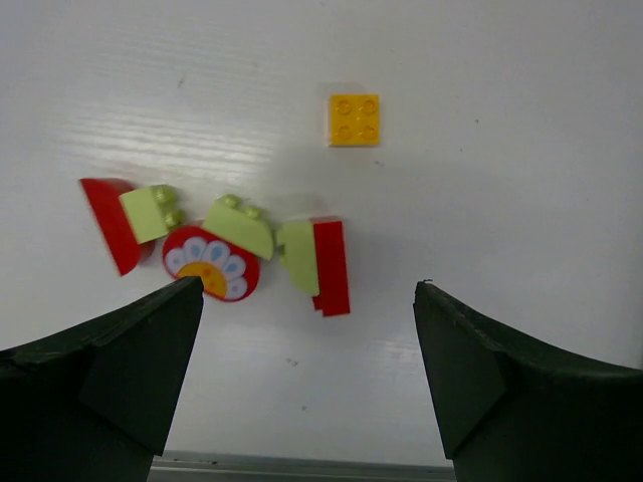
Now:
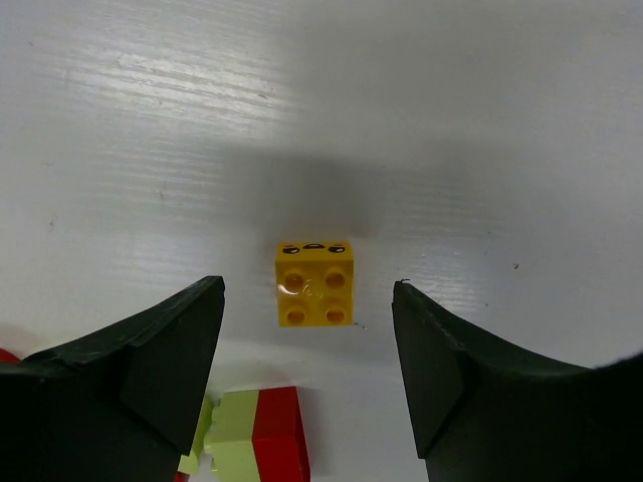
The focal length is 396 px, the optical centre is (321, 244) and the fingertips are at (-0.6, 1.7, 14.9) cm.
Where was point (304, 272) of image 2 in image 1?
[349, 101]
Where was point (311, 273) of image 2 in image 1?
[353, 102]
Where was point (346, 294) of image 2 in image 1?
[375, 120]
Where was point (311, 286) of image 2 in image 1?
[353, 112]
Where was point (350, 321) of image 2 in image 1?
[377, 143]
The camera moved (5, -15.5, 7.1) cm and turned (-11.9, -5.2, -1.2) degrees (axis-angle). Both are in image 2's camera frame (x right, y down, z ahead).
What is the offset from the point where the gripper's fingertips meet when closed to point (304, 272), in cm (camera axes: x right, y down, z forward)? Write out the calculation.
Same point in image 1: (349, 101)
Lens distortion: small
Without the rotation = (349, 101) rotated by (11.9, 5.2, 1.2) degrees = (395, -2)
Disparity in y = -2 - 272 = -274 px
Pixels from centre = -2 - 244 = -246 px
Depth = (focal length * move down - pixels from centre * move ahead) / disparity = (396 * (-15.5) - (-246) * 7.1) / (-274) = (-6138 - (-1746.6)) / (-274) = -4391.4 / (-274) = 16.0 cm
Right of the camera = (x - centre x) * depth / focal length = (304 - 321) * 16.0 / 396 = -0.7 cm
Down from the camera = (y - centre y) * depth / focal length = (272 - 244) * 16.0 / 396 = 1.1 cm
Offset = (right, down, depth) - fingertips = (-0.7, 1.1, 16.0) - (-0.6, 1.7, 14.9) = (-0.1, -0.6, 1.1) cm
Between the fingers? maybe
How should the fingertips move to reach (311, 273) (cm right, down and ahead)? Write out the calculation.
Same point in image 1: (353, 102)
Lens distortion: small
Without the rotation = (353, 102) rotated by (11.9, 5.2, 1.2) degrees = (399, -1)
Disparity in y = -1 - 273 = -274 px
Pixels from centre = -1 - 244 = -245 px
Depth = (focal length * move down - pixels from centre * move ahead) / disparity = (396 * (-15.5) - (-245) * 7.1) / (-274) = (-6138 - (-1739.5)) / (-274) = -4398.5 / (-274) = 16.1 cm
Right of the camera = (x - centre x) * depth / focal length = (311 - 321) * 16.1 / 396 = -0.4 cm
Down from the camera = (y - centre y) * depth / focal length = (273 - 244) * 16.1 / 396 = 1.2 cm
Offset = (right, down, depth) - fingertips = (-0.4, 1.2, 16.1) - (-0.6, 1.7, 14.9) = (0.2, -0.5, 1.2) cm
Between the fingers? maybe
